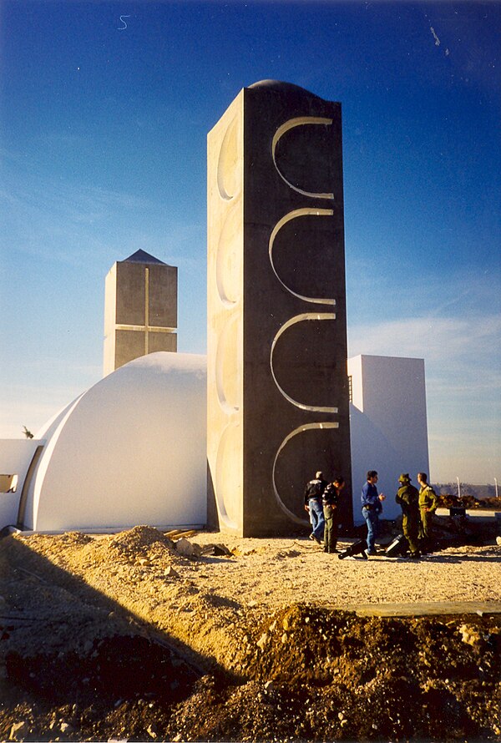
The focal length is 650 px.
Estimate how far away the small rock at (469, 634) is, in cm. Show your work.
Edge pixels: (461, 635), (482, 635)
Actual size ≈ 16.9 cm
Size in the image = 482 − 461 = 21 px
Distance from the camera = focal length × actual size ÷ size in the image = 650 × 16.9 ÷ 21 = 523.1 cm
